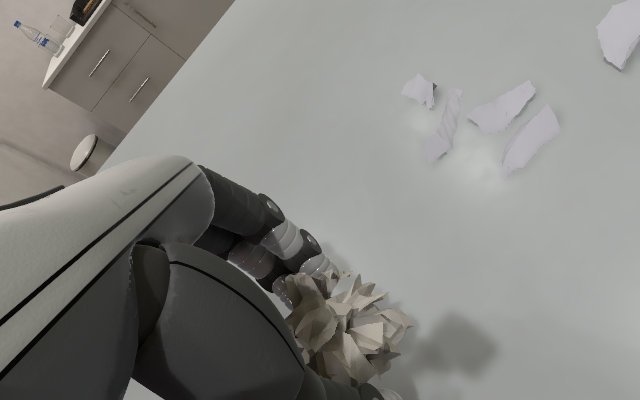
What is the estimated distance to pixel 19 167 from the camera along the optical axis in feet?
8.01

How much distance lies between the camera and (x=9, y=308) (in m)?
0.06

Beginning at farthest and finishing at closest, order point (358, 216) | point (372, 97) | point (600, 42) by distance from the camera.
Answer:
point (372, 97) → point (358, 216) → point (600, 42)

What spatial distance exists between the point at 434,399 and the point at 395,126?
171 millimetres

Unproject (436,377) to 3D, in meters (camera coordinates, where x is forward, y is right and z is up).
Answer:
(0.194, 0.055, -0.083)

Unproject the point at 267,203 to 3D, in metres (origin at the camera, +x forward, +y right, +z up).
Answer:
(0.171, -0.022, -0.001)

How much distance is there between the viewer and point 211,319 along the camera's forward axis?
81 millimetres

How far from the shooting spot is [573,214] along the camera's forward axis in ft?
0.61

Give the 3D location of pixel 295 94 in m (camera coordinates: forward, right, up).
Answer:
(0.391, -0.023, 0.100)

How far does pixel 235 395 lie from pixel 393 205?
186 mm

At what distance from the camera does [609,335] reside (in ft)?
0.52

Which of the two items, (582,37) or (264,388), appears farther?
(582,37)

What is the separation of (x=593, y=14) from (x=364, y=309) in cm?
20.3

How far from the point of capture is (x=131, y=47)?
2.06 meters

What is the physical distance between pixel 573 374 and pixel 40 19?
9.221 feet

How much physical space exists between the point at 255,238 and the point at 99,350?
10.7cm

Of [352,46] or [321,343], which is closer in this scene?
[321,343]

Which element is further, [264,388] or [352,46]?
[352,46]

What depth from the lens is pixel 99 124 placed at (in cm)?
264.4

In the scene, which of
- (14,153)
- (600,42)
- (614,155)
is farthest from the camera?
(14,153)

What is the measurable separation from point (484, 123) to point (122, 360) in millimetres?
222

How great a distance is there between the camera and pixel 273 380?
8.9 cm

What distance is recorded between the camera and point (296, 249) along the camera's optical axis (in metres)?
0.18
